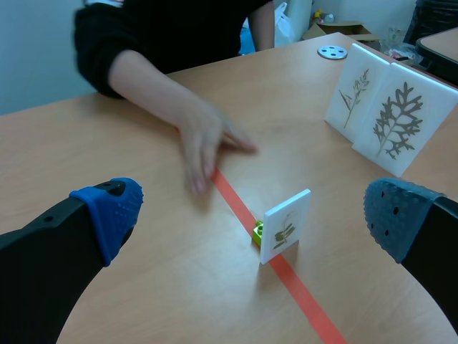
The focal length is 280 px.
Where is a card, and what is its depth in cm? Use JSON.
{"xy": [365, 71], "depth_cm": 41.9}
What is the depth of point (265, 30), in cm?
80.0
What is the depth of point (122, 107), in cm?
54.7
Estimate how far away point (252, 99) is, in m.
0.57
